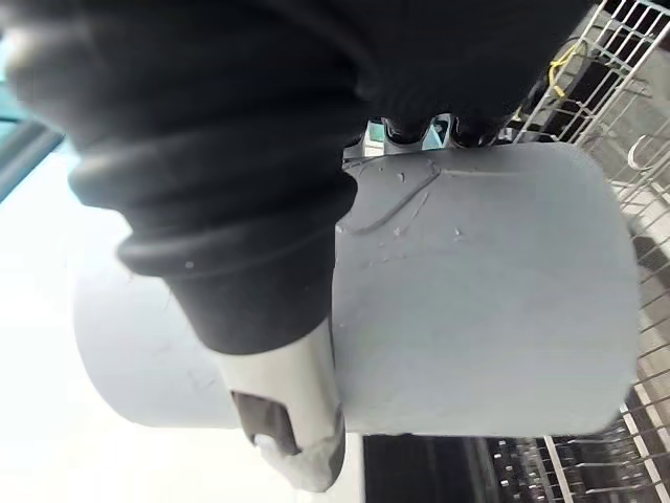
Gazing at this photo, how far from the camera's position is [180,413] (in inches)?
3.93

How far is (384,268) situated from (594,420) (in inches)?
2.91

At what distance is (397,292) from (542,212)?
45 millimetres

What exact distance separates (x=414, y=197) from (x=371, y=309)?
3.4 cm

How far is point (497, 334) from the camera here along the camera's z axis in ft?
0.28

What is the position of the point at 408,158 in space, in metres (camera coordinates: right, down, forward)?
(0.026, -0.033, 0.099)

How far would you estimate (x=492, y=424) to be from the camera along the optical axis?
9.4 cm

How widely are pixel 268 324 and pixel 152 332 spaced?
0.156 ft

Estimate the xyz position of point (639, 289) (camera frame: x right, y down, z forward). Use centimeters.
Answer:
(8.5, 0.7, 8.5)

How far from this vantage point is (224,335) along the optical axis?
2.50 inches

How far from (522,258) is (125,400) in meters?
0.12

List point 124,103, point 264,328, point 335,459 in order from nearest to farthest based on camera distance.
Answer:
point 124,103 < point 264,328 < point 335,459

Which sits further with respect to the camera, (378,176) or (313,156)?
(378,176)

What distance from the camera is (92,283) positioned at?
3.53 inches

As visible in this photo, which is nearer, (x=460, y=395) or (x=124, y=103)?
(x=124, y=103)

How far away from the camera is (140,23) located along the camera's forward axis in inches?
1.45

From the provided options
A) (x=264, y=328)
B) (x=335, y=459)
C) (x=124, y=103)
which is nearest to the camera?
(x=124, y=103)

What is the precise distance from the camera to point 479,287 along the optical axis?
0.279 feet

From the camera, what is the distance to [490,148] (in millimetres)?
96

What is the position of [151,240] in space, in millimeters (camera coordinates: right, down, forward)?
(-29, -4, 52)

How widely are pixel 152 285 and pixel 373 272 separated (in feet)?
0.20

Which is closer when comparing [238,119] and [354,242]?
[238,119]

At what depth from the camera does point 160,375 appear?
93 millimetres
